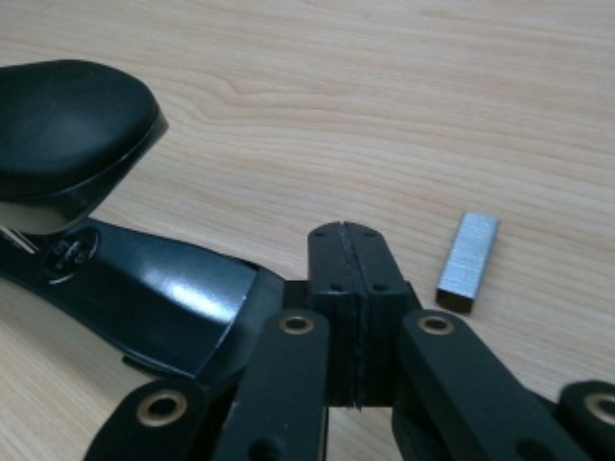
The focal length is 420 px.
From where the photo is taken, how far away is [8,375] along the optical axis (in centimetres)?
16.2

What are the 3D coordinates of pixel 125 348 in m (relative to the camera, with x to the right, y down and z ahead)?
(-0.064, 0.042, 0.146)

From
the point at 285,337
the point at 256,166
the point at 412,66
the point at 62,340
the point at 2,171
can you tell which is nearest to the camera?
the point at 285,337

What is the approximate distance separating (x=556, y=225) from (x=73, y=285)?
18.9 cm

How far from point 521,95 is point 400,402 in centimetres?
18.2

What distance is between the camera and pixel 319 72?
24.7cm

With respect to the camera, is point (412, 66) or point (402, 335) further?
point (412, 66)

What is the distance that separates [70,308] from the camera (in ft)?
0.528

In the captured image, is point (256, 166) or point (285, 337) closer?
point (285, 337)

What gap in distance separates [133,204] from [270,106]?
9.1 cm

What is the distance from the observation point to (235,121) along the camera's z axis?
9.19 inches

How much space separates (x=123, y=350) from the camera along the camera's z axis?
14.7 centimetres

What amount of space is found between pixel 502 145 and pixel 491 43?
0.272ft

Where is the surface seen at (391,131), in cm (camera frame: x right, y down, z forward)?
(4.1, -4.8, 20.4)

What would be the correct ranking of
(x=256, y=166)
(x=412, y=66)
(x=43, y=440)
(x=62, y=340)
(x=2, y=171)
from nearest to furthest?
(x=2, y=171), (x=43, y=440), (x=62, y=340), (x=256, y=166), (x=412, y=66)

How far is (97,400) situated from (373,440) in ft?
0.323

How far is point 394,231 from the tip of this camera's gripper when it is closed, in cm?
6.1

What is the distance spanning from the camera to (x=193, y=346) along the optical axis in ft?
0.445

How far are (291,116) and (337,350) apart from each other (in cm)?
17.4

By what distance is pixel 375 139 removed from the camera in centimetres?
20.3

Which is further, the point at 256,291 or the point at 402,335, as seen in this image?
the point at 256,291

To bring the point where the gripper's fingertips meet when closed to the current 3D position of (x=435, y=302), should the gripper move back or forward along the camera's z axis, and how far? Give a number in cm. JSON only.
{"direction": "forward", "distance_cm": 3.4}

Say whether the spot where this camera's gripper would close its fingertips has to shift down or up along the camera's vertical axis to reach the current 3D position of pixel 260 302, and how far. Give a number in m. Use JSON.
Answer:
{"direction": "down", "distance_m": 0.018}

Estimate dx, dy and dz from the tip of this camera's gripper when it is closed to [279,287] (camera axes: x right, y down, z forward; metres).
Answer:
(-0.019, 0.014, 0.041)

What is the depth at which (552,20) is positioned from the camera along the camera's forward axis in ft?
0.763

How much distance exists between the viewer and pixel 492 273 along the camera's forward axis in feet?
0.486

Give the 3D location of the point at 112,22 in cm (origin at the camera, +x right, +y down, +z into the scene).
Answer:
(-16.8, -18.0, 35.8)
